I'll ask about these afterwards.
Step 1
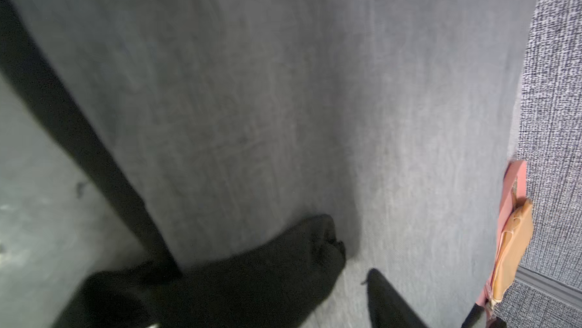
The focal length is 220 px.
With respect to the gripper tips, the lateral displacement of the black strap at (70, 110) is 0.059 meters to the left.
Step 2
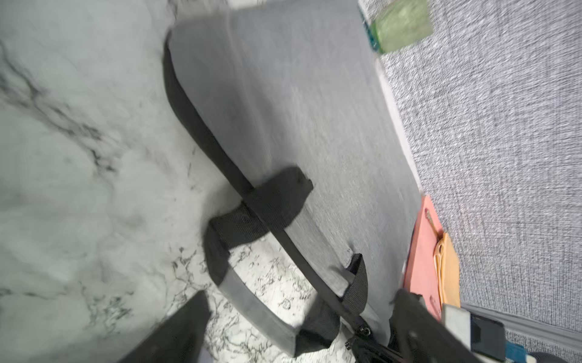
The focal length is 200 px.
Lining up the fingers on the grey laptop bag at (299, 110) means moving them 0.004 meters to the right and 0.058 meters up.
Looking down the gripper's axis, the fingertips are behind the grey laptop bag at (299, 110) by 0.143 meters.
